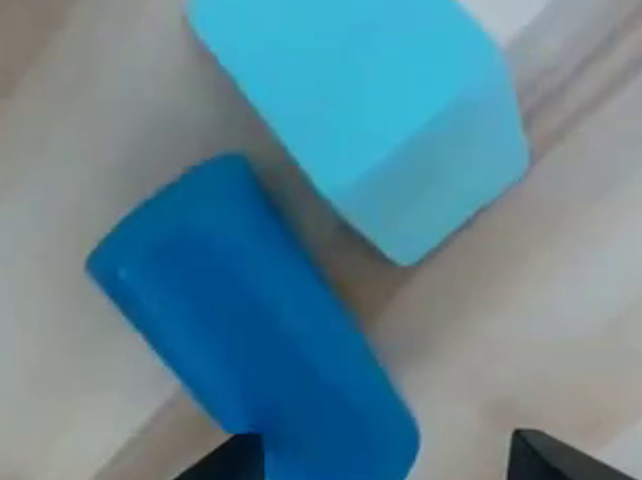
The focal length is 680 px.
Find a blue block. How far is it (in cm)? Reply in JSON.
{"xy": [200, 267], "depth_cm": 10.1}
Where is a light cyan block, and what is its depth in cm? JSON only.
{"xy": [364, 61], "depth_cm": 9.6}
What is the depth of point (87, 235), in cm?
11.3
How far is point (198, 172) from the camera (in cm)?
10.3
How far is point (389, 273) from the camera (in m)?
0.126
